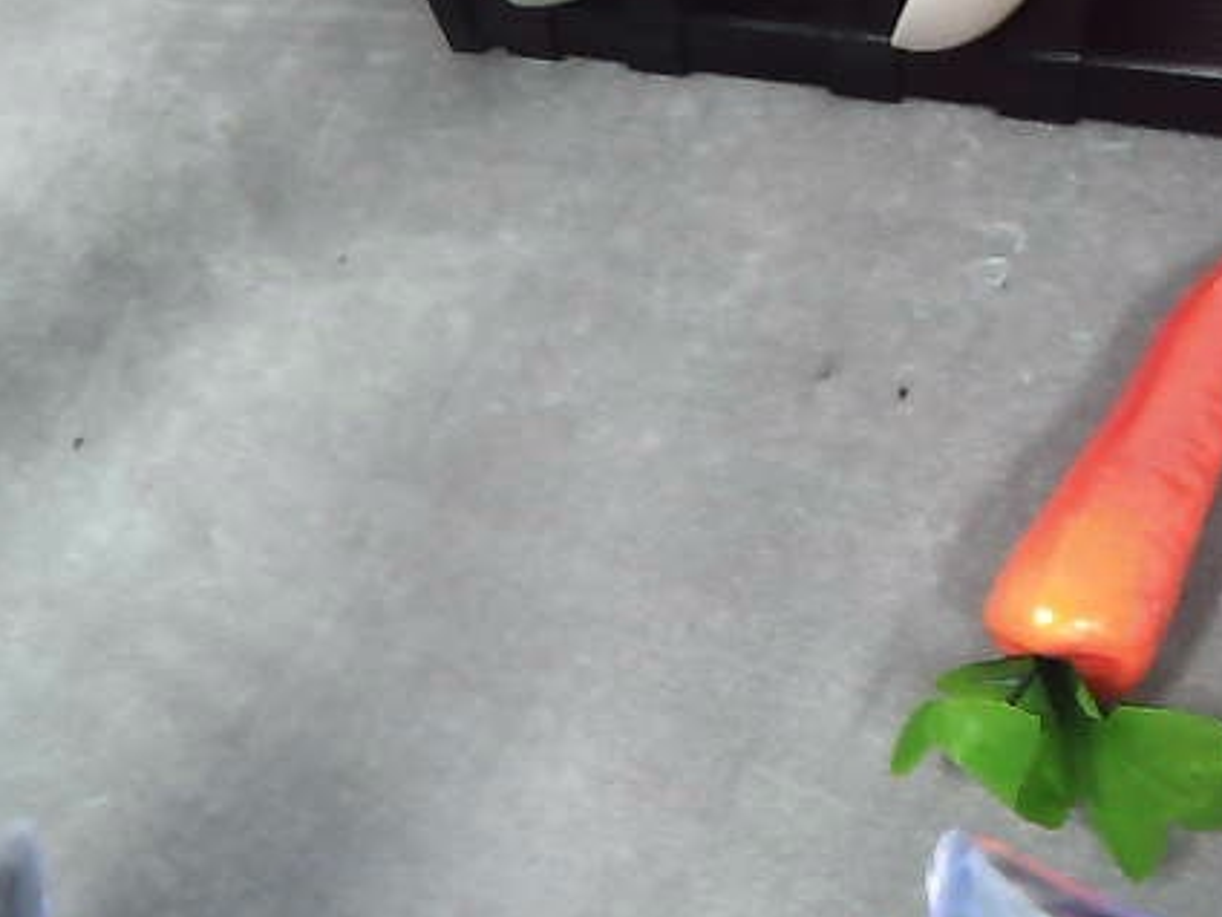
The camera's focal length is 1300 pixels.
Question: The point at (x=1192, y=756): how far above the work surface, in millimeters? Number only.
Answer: 39

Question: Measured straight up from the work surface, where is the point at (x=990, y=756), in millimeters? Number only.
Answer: 42

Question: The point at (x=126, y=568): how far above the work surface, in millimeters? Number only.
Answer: 0

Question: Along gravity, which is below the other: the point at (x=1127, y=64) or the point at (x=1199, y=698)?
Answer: point at (x=1199, y=698)

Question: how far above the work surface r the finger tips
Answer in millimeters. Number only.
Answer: 212

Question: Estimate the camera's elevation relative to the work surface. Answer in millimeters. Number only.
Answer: 336

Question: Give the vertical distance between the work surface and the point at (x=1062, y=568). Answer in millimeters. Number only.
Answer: 35

